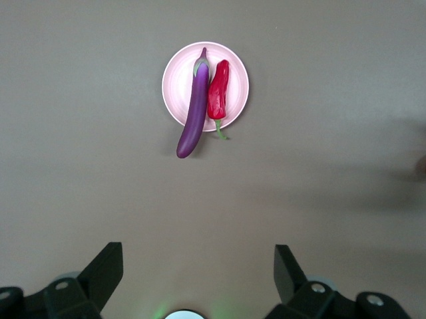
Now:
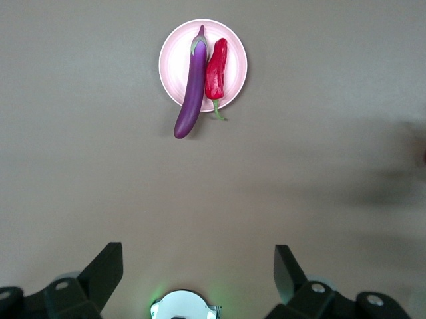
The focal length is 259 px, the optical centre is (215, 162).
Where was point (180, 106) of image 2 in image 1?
[182, 125]
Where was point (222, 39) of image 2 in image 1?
[224, 61]
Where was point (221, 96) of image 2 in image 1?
[223, 115]
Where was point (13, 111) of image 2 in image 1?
[20, 131]
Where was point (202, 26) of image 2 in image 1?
[204, 48]
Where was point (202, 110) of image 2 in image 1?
[204, 130]
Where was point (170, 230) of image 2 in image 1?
[173, 249]
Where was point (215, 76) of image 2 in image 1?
[218, 96]
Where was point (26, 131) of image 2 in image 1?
[32, 150]
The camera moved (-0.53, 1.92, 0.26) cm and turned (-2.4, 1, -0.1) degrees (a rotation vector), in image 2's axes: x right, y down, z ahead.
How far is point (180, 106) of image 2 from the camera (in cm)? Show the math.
Same point in image 1: (182, 125)
Lens distortion: small
With the camera's turn undone = (182, 125) rotated by (2.4, -1, 0.1) degrees = (177, 114)
Disparity in y = 114 - 106 = 8 px, too small to triangulate
Depth by eye ≈ 62.0 cm
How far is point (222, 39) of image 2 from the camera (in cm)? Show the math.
Same point in image 1: (224, 61)
Lens distortion: small
With the camera's turn undone = (224, 61) rotated by (2.4, -1, 0.1) degrees = (220, 48)
Disparity in y = 48 - 39 = 9 px, too small to triangulate
Depth by eye ≈ 55.5 cm
